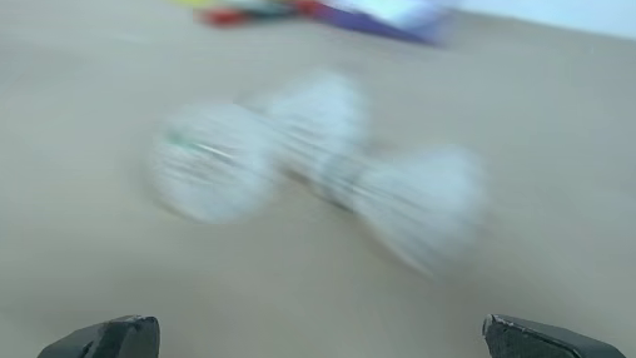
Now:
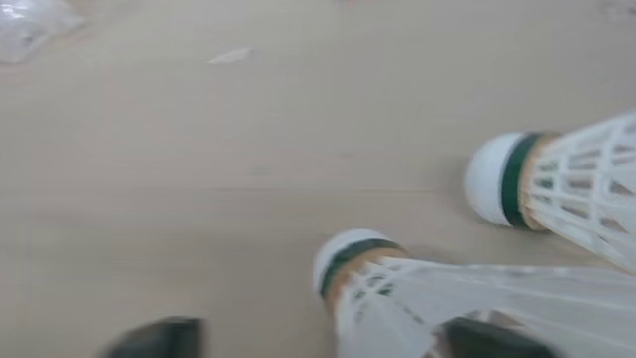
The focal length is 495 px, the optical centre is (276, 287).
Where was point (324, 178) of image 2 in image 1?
[165, 97]
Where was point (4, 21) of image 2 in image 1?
out of view
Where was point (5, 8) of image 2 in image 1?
out of view
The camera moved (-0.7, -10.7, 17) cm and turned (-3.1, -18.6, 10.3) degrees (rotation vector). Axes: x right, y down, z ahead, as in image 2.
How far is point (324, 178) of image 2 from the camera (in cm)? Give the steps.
In image 1: (165, 97)
Lens distortion: small
With the camera's turn undone = (165, 97) rotated by (3.1, 18.6, -10.3) degrees = (292, 80)
Disparity in y = 80 - 178 = -98 px
Pixels from centre = 80 - 287 = -207 px
Depth = (focal length * move down - pixels from centre * move ahead) / disparity = (495 * (-10.7) - (-207) * 17) / (-98) = (-5296.5 - (-3519)) / (-98) = -1777.5 / (-98) = 18.1 cm
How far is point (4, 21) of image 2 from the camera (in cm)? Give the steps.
In image 1: out of view, so can't triangulate
Estimated depth ≈ 40.2 cm
